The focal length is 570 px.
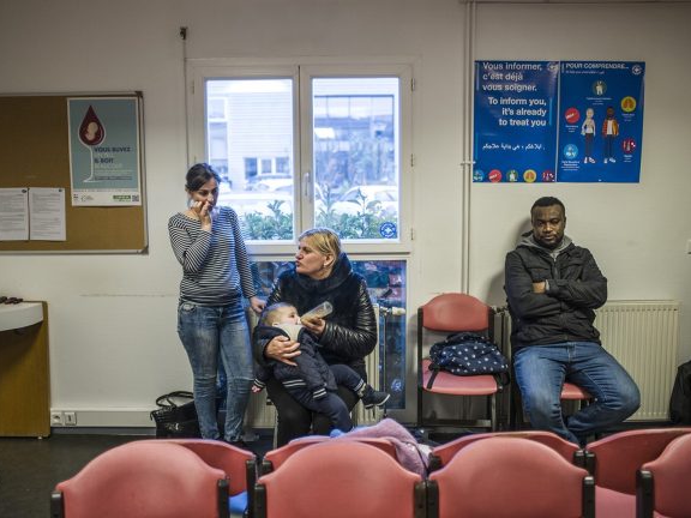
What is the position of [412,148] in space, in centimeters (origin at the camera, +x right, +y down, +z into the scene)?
(41, -68, 354)

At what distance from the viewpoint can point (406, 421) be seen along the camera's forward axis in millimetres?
3693

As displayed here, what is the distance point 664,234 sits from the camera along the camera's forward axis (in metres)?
3.64

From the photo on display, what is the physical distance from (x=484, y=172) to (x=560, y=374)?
1.29 meters

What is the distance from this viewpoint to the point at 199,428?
3360 mm

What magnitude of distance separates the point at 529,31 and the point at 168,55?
7.22ft

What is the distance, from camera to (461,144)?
355 cm

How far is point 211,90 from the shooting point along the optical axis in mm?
3543

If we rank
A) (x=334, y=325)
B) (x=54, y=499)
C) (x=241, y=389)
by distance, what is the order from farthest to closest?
(x=241, y=389), (x=334, y=325), (x=54, y=499)

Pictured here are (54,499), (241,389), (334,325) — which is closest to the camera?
(54,499)

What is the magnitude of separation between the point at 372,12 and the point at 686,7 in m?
1.90

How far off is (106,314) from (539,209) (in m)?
2.74

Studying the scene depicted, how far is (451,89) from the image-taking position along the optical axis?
352cm

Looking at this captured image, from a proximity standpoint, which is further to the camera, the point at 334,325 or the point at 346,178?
the point at 346,178

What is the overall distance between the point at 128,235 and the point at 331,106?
4.93 feet

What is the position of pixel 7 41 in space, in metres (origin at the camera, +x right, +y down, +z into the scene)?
(-2.08, -1.34, 3.51)

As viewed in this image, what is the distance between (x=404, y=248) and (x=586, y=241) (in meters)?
1.14

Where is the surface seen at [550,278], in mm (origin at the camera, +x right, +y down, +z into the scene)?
(1155, 112, 3257)

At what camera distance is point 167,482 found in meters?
1.64

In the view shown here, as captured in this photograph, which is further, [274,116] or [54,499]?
[274,116]

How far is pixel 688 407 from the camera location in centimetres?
340

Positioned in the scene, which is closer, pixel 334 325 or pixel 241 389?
pixel 334 325

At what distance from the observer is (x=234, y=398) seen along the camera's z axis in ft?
10.7
